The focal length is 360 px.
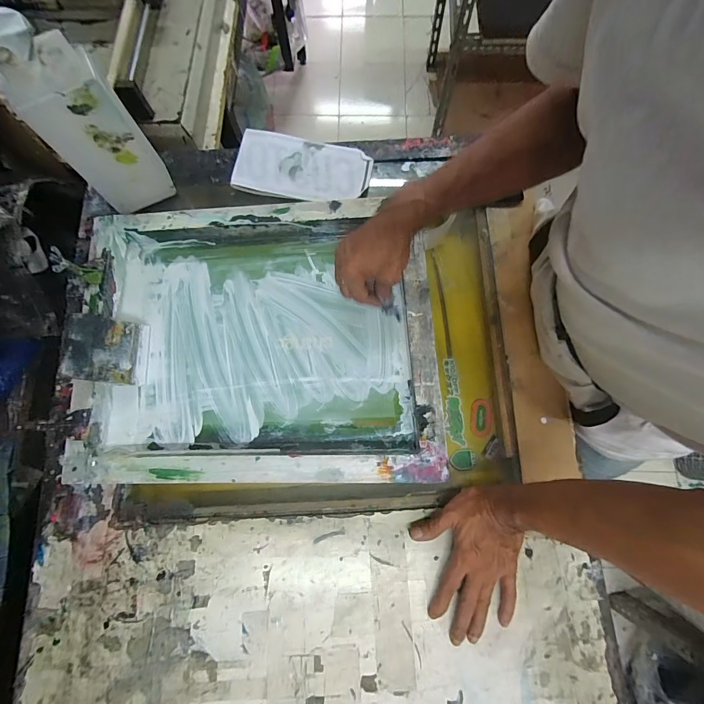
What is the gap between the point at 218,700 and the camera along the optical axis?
415mm

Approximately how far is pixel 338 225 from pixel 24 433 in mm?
687

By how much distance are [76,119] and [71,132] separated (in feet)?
0.064

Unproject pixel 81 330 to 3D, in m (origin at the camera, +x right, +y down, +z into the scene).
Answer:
(-0.336, -0.026, 0.443)

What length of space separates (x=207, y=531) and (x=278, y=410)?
17.9 centimetres

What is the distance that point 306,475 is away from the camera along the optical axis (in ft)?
1.335

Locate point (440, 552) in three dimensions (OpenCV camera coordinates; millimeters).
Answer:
(110, 252, 446)

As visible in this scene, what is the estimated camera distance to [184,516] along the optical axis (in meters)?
0.458

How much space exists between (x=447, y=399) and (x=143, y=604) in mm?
476

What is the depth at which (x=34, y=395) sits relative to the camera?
67.0 centimetres

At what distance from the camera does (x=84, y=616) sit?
43.2 centimetres

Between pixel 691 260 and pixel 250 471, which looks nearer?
pixel 691 260

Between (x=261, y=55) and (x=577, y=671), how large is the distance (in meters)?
1.760

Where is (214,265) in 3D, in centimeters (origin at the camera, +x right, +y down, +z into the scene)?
(-19.9, -12.6, 51.5)

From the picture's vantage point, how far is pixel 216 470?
414mm

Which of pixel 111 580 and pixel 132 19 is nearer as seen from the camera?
pixel 111 580

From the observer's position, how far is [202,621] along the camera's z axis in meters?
0.432

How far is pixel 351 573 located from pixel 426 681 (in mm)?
144

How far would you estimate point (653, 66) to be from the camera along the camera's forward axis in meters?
0.169

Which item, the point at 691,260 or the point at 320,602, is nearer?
the point at 691,260

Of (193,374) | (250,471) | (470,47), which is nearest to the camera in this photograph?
(250,471)

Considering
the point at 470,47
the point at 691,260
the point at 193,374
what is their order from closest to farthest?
the point at 691,260, the point at 193,374, the point at 470,47

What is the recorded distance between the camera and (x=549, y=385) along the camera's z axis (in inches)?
19.46
